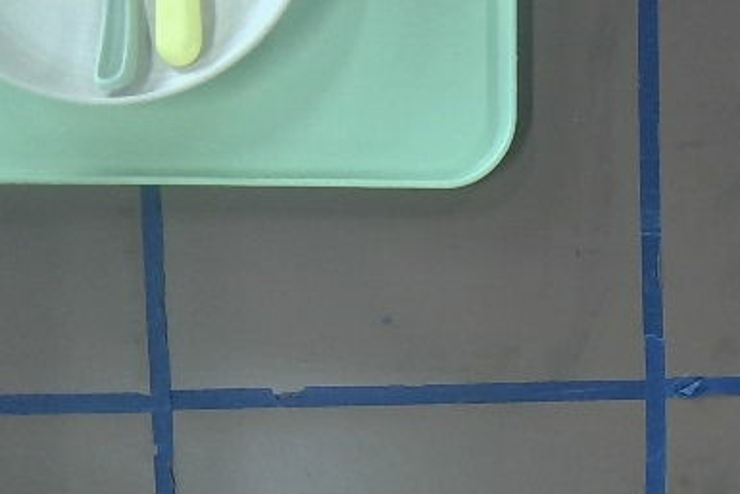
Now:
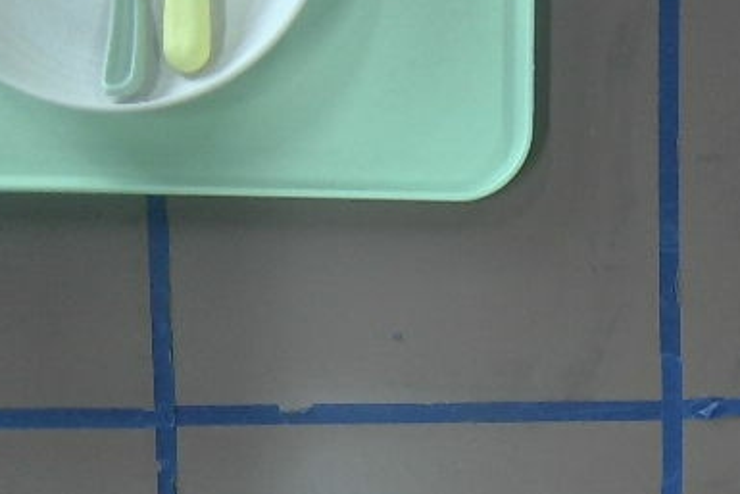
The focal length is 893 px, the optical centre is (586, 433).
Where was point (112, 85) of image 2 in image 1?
[104, 79]
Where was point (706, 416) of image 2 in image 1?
[688, 394]
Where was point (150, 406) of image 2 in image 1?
[147, 391]
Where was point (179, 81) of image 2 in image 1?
[171, 75]
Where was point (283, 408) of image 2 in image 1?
[276, 391]
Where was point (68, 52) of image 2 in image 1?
[63, 47]
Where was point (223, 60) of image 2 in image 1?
[214, 54]
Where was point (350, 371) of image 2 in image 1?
[341, 355]
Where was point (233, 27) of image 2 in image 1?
[223, 22]
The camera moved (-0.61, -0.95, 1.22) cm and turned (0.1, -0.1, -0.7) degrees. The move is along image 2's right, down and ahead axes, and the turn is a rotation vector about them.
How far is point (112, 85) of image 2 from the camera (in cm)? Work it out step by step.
In image 1: (104, 79)
Lens distortion: small
With the camera's turn undone = (104, 79) rotated by (-0.1, 0.1, 0.7) degrees = (111, 75)
Parallax in y = 75 − 85 = -10 px
Pixels from centre = 75 − 433 = -358 px
Depth = (focal length × move down − pixels from centre × move ahead) / parallax = (893 × (-0.95) − (-358) × 1.22) / (-10) = (-848.35 − (-436.76)) / (-10) = -411.59 / (-10) = 41.2 cm
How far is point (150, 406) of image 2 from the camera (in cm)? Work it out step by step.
In image 1: (147, 391)
Lens distortion: small
With the camera's turn undone = (147, 391) rotated by (-0.1, 0.1, 0.7) degrees = (150, 387)
Parallax in y = 387 − 406 = -19 px
Pixels from centre = 387 − 433 = -46 px
Depth = (focal length × move down − pixels from centre × move ahead) / parallax = (893 × (-0.95) − (-46) × 1.22) / (-19) = (-848.35 − (-56.12)) / (-19) = -792.23 / (-19) = 41.7 cm
